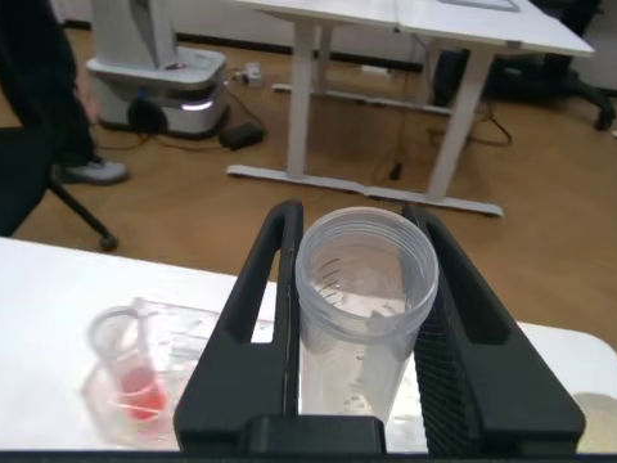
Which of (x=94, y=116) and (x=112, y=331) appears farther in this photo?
(x=94, y=116)

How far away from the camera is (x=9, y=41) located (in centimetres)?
127.6

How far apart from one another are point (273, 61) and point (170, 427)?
290.8 centimetres

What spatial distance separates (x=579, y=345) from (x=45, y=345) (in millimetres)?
498

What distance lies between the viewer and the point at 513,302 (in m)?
1.386

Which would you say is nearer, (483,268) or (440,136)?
(483,268)

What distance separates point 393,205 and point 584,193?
3.160 ft

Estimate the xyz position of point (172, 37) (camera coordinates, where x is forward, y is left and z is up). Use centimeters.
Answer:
(206.9, 66.5, 95.1)

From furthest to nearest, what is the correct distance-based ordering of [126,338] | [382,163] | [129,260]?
[382,163] > [129,260] > [126,338]

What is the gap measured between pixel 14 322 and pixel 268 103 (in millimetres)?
2155

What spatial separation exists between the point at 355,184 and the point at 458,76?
1.271 m

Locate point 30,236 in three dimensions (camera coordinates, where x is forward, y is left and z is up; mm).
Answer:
(1449, 956, -16)

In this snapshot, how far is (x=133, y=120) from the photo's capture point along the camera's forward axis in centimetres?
196.2

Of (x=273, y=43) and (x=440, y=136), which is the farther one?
(x=273, y=43)

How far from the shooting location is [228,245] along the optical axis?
1496 millimetres

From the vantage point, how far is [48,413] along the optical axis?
320 millimetres

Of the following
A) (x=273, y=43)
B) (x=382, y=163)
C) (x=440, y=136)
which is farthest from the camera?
(x=273, y=43)

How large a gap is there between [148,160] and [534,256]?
164.9 cm

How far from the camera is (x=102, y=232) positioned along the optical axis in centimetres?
138.7

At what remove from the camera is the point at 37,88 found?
139.1 centimetres

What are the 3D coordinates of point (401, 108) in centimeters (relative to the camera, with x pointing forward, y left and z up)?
(246.8, -55.5, 72.8)

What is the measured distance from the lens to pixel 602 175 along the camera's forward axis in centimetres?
205.4

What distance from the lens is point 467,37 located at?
4.042 ft
